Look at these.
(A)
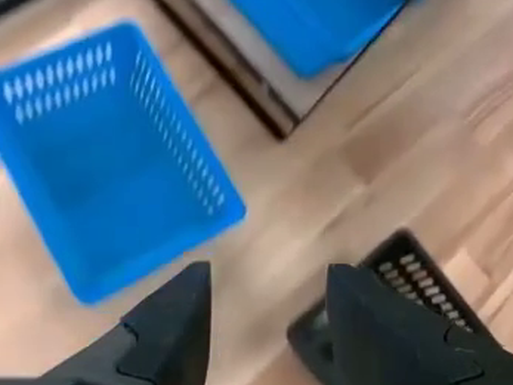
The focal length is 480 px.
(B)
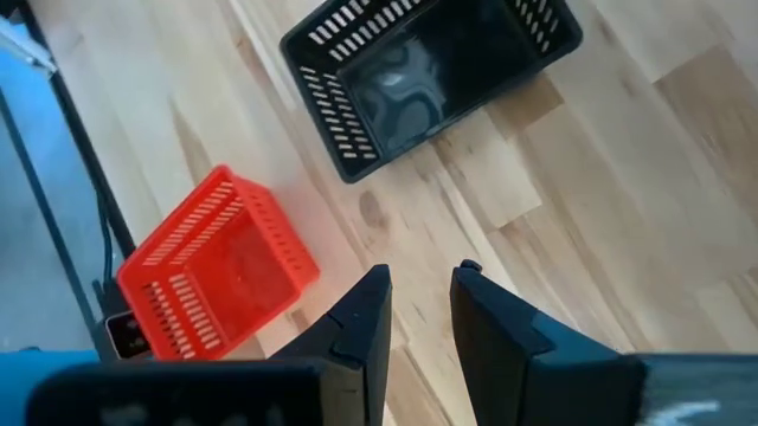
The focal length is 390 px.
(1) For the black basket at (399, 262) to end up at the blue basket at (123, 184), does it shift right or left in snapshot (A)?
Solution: left
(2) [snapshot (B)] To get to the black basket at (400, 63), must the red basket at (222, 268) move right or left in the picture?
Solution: right
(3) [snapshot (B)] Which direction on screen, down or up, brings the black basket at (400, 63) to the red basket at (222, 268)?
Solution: down
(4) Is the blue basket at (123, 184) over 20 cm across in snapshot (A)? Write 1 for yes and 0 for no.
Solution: 0
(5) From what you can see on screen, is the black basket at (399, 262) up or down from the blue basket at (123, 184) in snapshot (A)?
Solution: down
